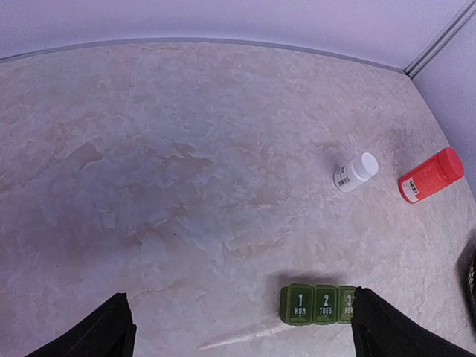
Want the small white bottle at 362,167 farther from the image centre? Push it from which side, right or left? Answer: left
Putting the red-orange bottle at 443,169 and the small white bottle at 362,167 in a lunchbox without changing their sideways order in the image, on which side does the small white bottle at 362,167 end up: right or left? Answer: left
